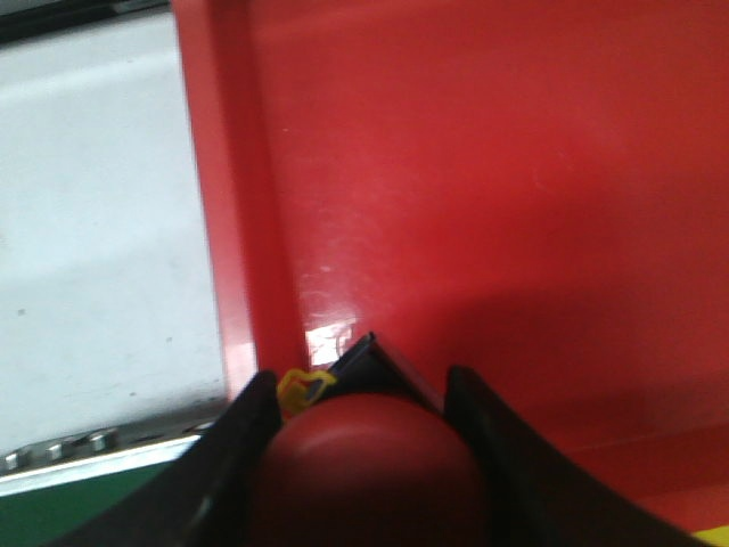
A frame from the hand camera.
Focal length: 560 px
Which of the surface at 132,528 and the surface at 251,213 is at the front, depth-wise? Answer in JSON.
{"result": "surface at 132,528"}
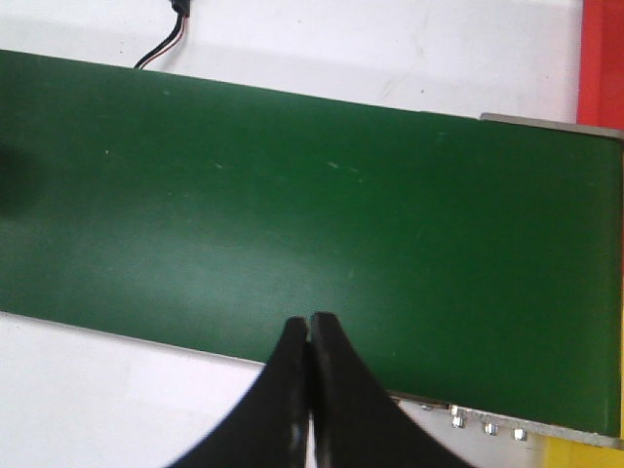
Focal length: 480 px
Which of the red tray at 604,58 and the yellow tray at 583,454 is at the front, depth-wise? Answer in JSON.
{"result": "yellow tray"}
